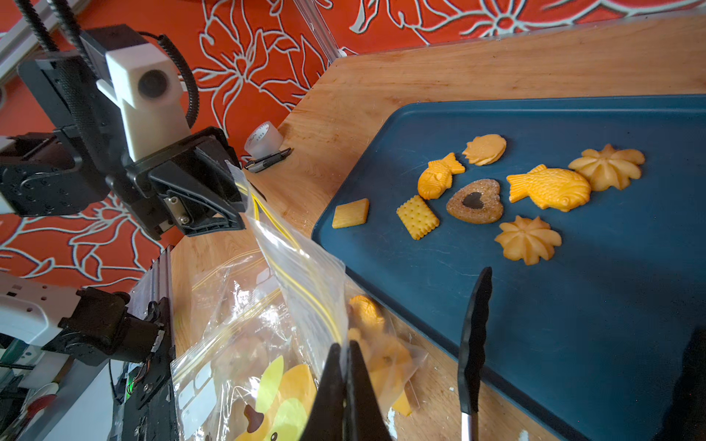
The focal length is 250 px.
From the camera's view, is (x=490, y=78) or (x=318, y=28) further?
(x=318, y=28)

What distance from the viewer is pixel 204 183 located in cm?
22.6

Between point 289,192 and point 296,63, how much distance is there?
1.447 feet

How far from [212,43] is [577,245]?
775 mm

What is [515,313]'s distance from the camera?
19.9 centimetres

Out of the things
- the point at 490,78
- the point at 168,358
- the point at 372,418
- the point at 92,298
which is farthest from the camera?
the point at 168,358

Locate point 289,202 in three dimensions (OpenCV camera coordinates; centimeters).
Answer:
(-10.8, -2.3, 47.9)

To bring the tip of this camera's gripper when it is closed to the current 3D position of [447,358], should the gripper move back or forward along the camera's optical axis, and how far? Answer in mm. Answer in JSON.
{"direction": "forward", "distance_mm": 117}

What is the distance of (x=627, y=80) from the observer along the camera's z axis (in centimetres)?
24.7

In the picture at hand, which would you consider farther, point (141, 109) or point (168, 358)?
point (168, 358)

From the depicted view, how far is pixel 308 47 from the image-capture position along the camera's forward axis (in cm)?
73.3

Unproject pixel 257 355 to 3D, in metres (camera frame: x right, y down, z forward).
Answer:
(-0.111, 0.165, 0.313)

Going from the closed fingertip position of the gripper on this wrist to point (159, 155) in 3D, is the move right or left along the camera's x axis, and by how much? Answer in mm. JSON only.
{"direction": "left", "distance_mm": 156}

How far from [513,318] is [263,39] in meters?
0.78

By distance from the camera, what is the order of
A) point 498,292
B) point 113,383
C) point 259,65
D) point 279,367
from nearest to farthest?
point 498,292, point 279,367, point 113,383, point 259,65

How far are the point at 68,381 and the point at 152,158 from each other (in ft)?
2.47

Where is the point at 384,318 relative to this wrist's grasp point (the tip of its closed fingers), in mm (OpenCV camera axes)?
(40, 49, 161)

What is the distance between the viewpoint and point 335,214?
36.9 cm

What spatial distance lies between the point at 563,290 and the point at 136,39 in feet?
1.19

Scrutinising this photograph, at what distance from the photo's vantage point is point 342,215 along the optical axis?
357 millimetres

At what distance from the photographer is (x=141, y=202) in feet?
0.70

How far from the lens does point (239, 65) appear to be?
0.65 metres

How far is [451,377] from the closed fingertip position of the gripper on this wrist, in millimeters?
158

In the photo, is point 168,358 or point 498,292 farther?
point 168,358

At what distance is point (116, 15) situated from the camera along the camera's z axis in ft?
1.66

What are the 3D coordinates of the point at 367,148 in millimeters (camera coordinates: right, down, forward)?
(37, -102, 407)

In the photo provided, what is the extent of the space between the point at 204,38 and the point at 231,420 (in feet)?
2.36
